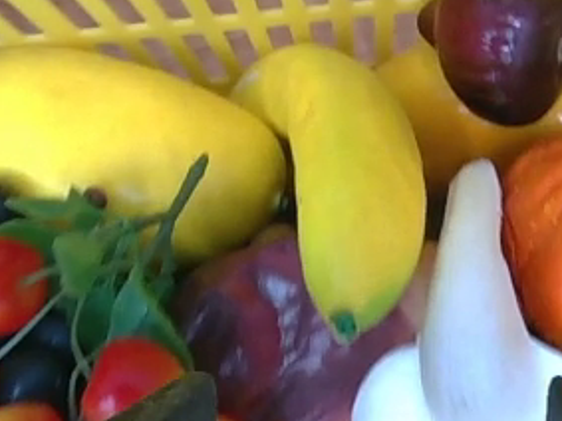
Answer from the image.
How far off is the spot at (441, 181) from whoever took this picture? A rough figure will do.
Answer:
25 cm
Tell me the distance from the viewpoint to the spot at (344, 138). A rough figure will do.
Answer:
20 cm
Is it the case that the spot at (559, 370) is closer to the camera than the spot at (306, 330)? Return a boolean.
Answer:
true
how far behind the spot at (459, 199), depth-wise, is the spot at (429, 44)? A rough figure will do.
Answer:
5 cm
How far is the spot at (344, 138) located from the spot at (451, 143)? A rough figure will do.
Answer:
6 cm
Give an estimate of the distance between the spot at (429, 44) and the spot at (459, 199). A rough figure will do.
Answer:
7 cm
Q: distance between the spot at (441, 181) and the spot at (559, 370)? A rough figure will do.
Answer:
9 cm
